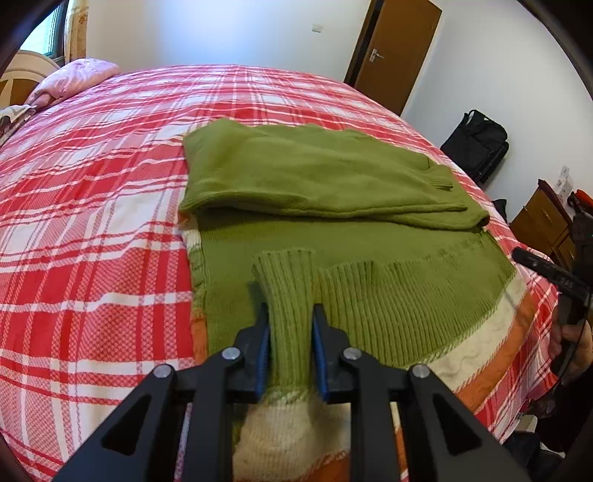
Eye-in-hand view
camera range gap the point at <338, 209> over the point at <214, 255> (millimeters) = 49
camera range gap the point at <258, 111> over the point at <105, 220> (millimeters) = 200
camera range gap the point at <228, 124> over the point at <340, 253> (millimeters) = 51
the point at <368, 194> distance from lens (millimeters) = 214
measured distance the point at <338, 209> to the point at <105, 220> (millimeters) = 203
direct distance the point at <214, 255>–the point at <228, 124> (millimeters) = 165
